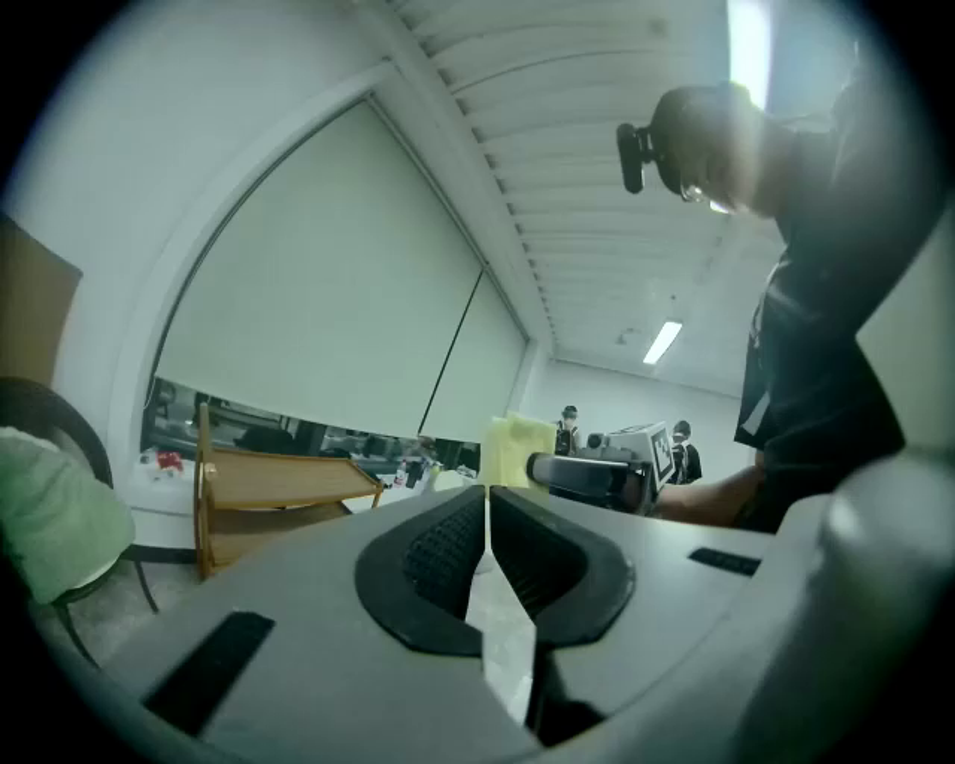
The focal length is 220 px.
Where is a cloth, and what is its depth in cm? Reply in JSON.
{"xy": [514, 448], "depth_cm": 18.4}
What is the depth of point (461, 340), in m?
2.109
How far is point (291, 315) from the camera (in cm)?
86.1
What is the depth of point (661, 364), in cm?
331.6
